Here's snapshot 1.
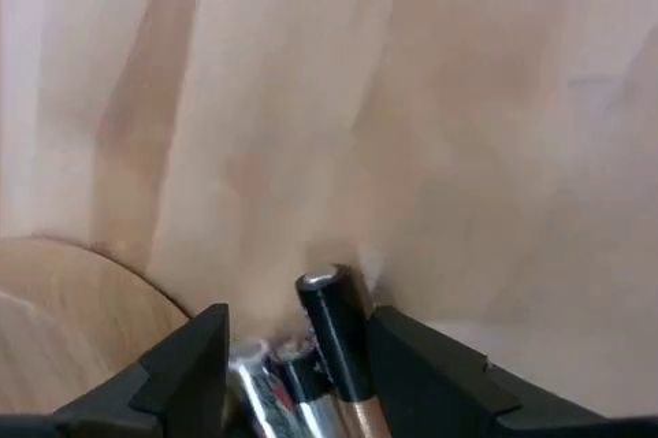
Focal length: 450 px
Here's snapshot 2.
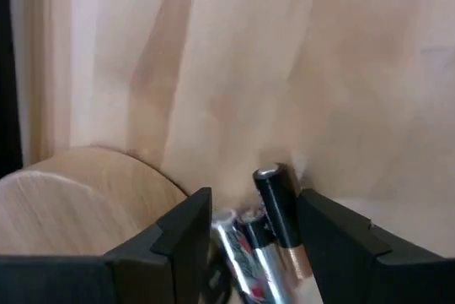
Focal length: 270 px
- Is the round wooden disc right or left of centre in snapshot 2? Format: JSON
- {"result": "left"}
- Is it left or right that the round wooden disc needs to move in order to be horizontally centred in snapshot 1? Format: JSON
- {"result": "right"}
